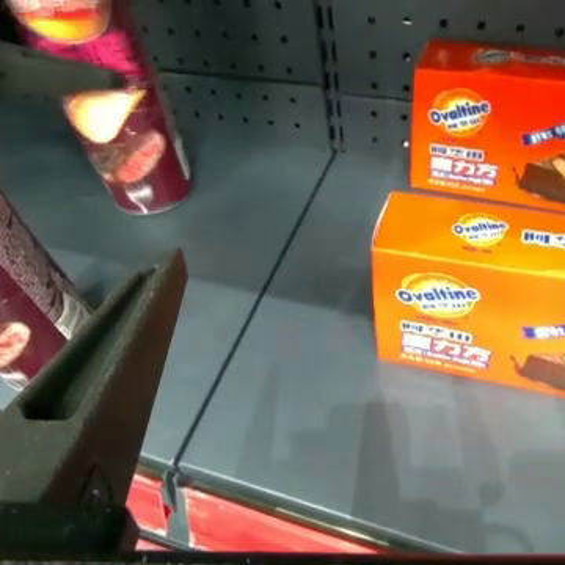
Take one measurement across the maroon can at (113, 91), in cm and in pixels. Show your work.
Real span ≈ 6.5 cm
Edges: (66, 115), (154, 71)
Span in the image = √((154 - 66)² + (115 - 71)²) = 98 px
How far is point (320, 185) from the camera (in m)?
0.395
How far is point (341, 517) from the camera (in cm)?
25.1
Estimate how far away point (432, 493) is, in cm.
25.4
